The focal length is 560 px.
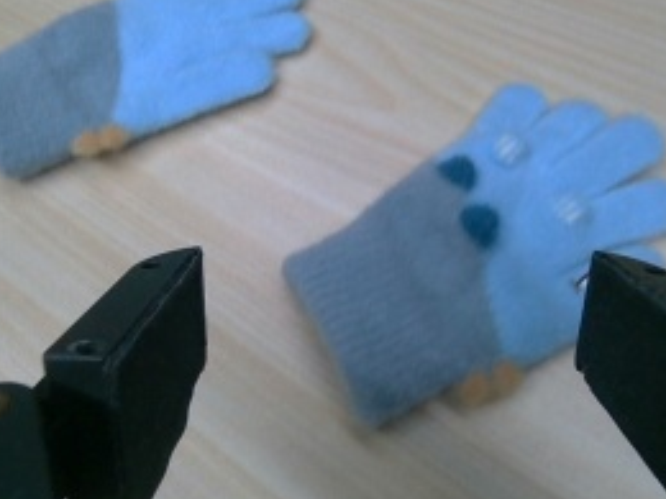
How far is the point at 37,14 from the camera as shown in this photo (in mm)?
248

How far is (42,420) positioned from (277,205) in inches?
5.42

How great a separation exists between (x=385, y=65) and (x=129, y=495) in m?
0.188

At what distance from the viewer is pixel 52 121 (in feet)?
0.654

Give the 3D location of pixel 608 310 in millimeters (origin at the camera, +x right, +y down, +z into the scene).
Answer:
(43, 10, 86)

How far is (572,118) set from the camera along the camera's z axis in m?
0.193

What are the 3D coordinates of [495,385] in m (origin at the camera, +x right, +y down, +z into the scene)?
(0.045, 0.038, 0.155)

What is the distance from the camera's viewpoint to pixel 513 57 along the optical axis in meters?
0.215

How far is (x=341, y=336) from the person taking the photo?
0.515 feet

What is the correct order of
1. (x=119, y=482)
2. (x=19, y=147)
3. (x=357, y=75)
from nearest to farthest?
(x=119, y=482), (x=19, y=147), (x=357, y=75)

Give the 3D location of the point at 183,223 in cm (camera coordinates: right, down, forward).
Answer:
(-5.2, -0.9, 19.4)

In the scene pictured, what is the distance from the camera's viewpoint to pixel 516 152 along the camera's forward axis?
0.595 feet

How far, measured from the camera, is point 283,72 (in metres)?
0.221

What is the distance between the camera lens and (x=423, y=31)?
22.5cm

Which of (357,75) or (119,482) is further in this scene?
(357,75)

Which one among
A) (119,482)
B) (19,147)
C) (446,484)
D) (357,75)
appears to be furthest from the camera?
(357,75)

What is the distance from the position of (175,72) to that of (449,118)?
0.105 metres

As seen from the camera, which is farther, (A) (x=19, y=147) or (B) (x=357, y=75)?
(B) (x=357, y=75)

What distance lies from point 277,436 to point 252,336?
1.23 inches

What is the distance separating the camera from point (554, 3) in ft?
0.742

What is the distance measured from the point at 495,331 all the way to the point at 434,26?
133 mm

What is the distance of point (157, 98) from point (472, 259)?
0.129 metres
